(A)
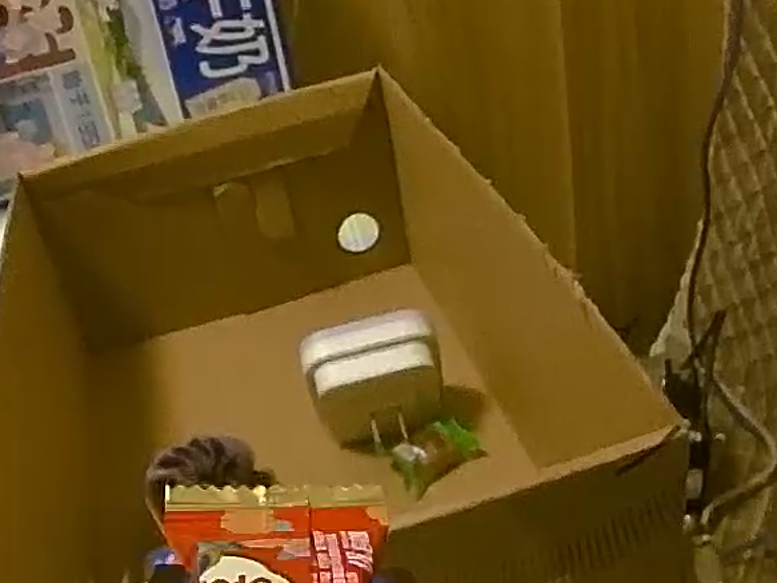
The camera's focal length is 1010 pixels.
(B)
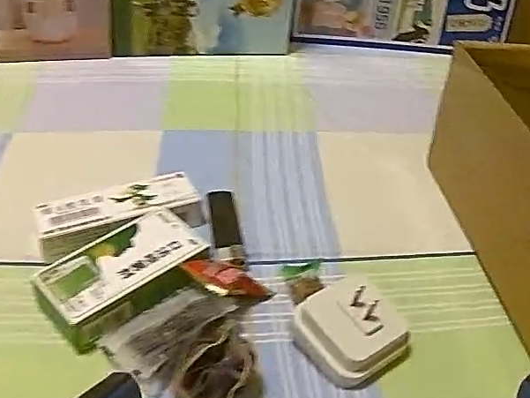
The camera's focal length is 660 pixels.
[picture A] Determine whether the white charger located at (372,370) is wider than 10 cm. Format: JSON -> {"answer": false}
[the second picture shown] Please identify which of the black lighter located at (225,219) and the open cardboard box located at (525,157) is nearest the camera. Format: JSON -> {"answer": "open cardboard box"}
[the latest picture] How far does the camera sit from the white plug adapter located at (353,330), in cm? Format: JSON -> {"answer_cm": 40.9}
